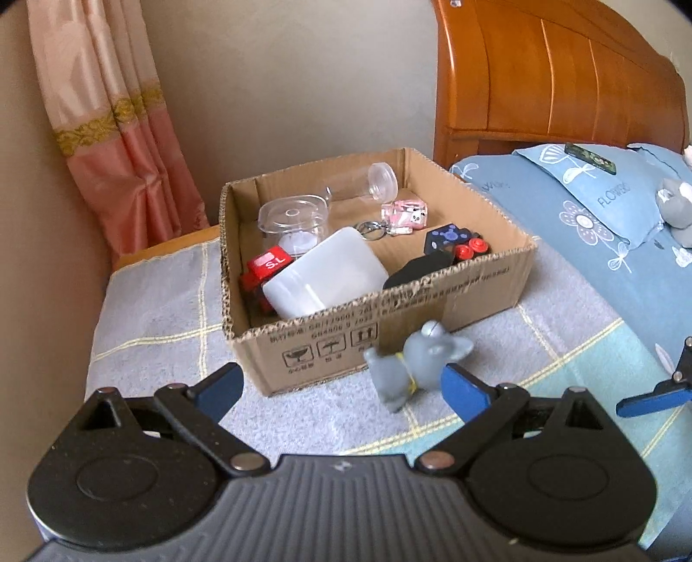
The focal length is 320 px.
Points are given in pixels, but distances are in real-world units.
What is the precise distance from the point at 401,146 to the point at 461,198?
0.713 metres

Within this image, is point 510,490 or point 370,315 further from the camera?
point 370,315

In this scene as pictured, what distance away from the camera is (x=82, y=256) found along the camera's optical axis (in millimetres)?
510

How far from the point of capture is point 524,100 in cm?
68.8

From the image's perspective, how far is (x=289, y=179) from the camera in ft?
1.261

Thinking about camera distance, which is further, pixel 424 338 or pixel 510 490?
pixel 424 338

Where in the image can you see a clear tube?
[367, 182]

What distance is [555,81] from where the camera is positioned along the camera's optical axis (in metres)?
0.659

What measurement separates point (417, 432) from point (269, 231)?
0.733ft

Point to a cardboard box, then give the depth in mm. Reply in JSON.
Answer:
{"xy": [488, 276], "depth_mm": 232}

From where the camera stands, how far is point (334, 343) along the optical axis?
220 millimetres

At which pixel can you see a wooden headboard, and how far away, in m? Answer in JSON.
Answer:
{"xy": [541, 74], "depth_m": 0.646}

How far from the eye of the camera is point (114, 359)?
0.868 ft

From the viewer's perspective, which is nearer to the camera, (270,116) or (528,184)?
(528,184)

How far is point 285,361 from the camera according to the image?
0.215m

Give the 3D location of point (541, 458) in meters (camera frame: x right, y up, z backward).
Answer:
(0.044, -0.037, -0.054)

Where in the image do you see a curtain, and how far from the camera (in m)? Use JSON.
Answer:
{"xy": [107, 120], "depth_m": 0.396}

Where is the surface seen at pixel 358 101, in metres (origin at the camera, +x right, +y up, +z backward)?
(0.048, 0.542, -0.814)

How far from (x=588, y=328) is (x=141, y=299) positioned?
19.40 inches

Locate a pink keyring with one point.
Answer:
[404, 216]

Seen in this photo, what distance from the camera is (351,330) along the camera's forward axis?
0.215 meters

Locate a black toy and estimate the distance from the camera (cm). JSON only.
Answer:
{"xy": [453, 240], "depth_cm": 29.3}

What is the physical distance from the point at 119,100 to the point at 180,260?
0.350 metres
